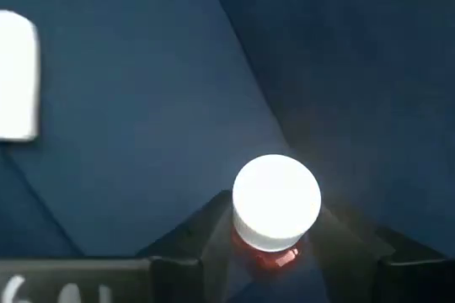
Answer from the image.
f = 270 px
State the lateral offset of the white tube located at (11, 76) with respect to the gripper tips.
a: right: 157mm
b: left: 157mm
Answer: b
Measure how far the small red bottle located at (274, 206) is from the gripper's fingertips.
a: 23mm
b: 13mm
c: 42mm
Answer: a
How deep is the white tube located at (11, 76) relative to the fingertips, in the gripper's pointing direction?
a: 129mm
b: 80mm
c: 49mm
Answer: b
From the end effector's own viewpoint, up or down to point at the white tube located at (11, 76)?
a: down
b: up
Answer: b
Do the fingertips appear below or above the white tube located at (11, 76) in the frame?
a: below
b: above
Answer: a
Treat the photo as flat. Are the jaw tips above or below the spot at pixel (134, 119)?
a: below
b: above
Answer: a
